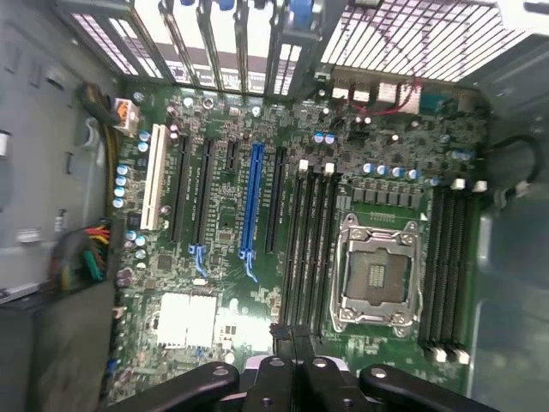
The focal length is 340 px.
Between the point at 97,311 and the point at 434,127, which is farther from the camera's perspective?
the point at 434,127

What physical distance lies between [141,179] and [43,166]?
8.8 cm

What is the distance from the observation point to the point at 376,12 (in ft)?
0.588

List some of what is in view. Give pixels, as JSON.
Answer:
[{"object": "edge-on ram", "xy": [292, 332]}]

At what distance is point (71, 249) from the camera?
216 mm

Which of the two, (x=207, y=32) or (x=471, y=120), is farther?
(x=471, y=120)

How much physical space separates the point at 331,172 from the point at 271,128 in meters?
0.065

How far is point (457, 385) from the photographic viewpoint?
0.989 feet

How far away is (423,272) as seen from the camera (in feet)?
0.981

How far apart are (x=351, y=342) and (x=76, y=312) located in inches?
8.47

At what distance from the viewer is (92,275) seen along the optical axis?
0.251 metres

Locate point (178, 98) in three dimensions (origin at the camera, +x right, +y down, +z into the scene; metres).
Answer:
(-0.082, -0.096, 0.289)

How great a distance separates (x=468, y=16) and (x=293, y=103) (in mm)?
147

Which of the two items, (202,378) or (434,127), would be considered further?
(434,127)

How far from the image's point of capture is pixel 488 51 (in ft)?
0.706

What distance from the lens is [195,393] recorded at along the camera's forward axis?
0.265ft

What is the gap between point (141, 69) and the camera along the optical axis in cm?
26.2

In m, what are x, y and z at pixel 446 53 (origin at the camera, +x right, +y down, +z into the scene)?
(0.116, -0.105, 0.224)
